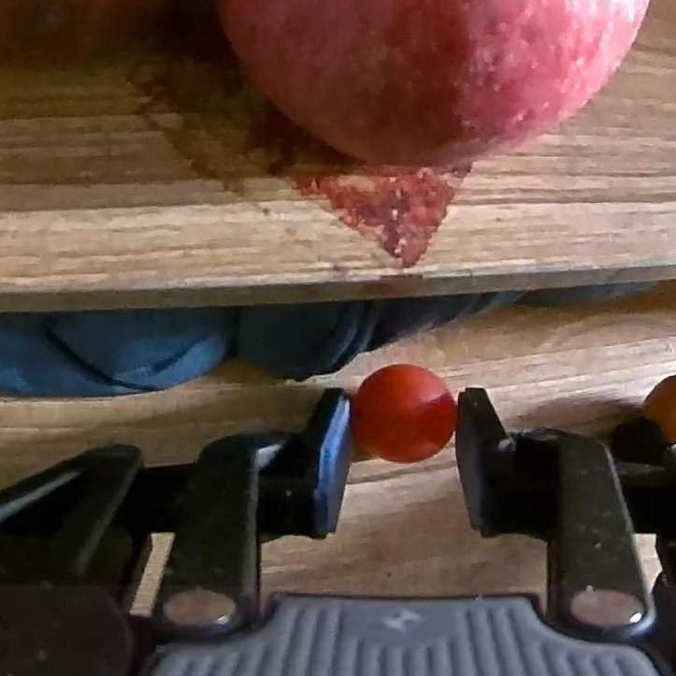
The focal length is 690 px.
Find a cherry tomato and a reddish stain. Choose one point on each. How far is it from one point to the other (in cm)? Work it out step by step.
Cherry tomato: pixel (404, 410), depth ≈ 13.8 cm
Reddish stain: pixel (201, 103), depth ≈ 11.6 cm
Offset across the image ≈ 6.9 cm
Depth offset = 13.8 - 11.6 = 2.2 cm
Distance = √(offset across the image² + depth offset²) = √(6.9² + 2.2²) = 7.2 cm
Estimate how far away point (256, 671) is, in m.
0.05
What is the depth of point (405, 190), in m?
0.12
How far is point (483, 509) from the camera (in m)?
0.10
